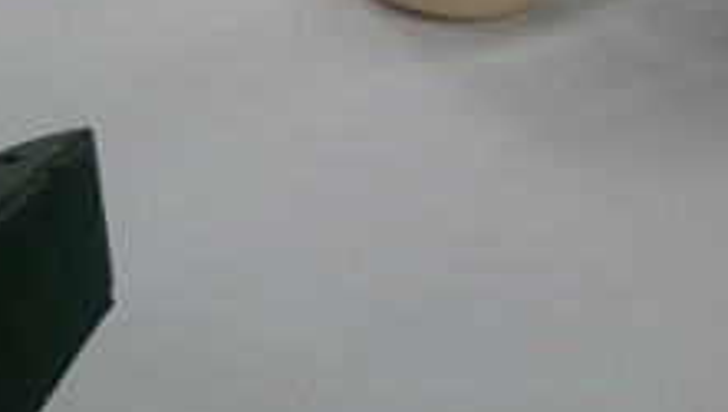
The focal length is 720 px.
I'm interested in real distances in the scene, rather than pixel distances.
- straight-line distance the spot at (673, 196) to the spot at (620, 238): 3.6 cm
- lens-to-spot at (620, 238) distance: 23.0 cm
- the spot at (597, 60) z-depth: 33.0 cm
